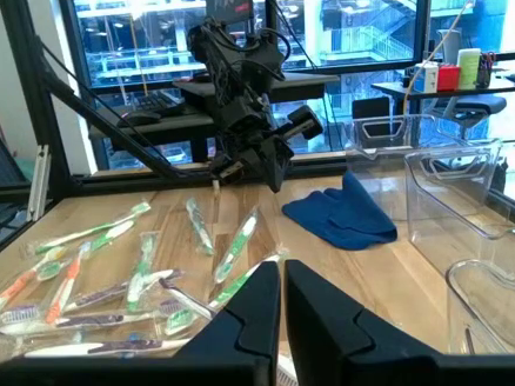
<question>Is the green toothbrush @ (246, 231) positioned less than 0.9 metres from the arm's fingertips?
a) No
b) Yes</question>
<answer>b</answer>
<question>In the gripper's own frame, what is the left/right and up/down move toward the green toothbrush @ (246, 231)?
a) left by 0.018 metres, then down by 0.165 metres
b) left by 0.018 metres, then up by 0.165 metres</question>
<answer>a</answer>
